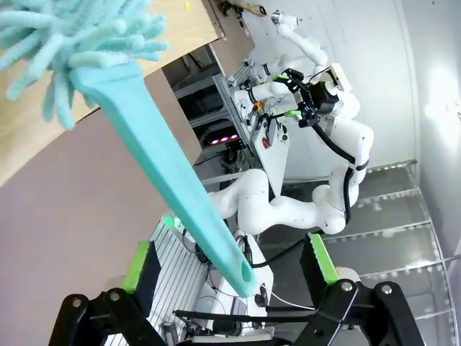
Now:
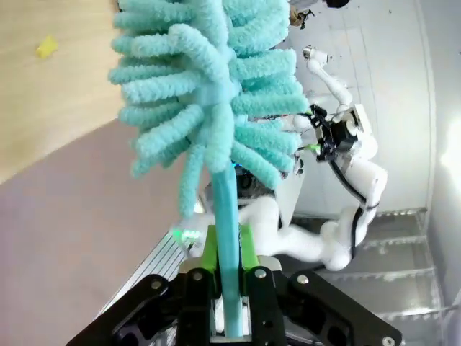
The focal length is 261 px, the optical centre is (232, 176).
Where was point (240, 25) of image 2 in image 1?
moved
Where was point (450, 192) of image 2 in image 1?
[438, 142]
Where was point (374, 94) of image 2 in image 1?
[350, 53]
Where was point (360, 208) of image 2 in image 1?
[350, 168]
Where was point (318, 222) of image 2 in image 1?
[310, 186]
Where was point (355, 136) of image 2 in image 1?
[335, 96]
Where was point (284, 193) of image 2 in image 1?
[271, 162]
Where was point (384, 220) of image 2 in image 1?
[375, 175]
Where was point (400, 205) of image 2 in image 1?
[389, 160]
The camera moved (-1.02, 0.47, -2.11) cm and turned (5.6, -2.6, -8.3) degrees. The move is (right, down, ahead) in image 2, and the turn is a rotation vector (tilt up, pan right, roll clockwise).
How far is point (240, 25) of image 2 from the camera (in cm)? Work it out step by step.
In image 1: it moved, so can't triangulate
Depth by eye: about 8.4 cm
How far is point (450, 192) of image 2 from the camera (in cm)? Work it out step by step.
In image 1: (438, 142)
Lens distortion: too large to triangulate
Depth by eye: about 229.3 cm
